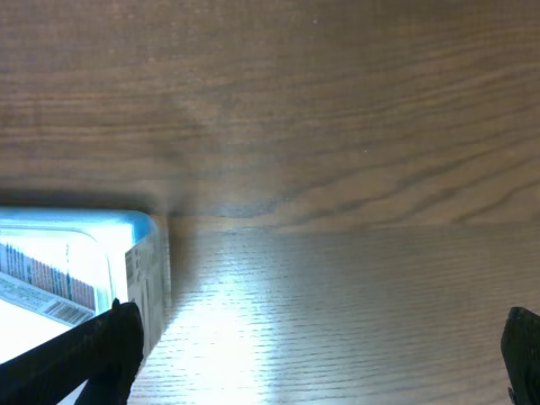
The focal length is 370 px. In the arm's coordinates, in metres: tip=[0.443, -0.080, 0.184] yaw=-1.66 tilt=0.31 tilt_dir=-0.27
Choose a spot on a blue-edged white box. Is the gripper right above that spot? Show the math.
Blue-edged white box: at (65, 270)
Spot straight below the gripper: (308, 215)
Offset right in the picture ≈ -0.169 m
Offset up in the picture ≈ -0.031 m
Picture right, in the arm's axes = (cos(yaw), sin(yaw)) = (cos(-1.66), sin(-1.66)) = (-0.089, -0.996)
Picture up, in the arm's axes = (-sin(yaw), cos(yaw)) = (0.996, -0.089)
Move = offset right · picture right + offset up · picture up = -0.169 · (-0.089, -0.996) + (-0.031) · (0.996, -0.089) = (-0.016, 0.171) m
New position = tip + move = (0.443, -0.080) + (-0.016, 0.171) = (0.427, 0.091) m
Distance to move = √((-0.016)² + 0.171²) = 0.172 m
Lined up (within 0.02 m)? 0.172 ≥ 0.02, so no
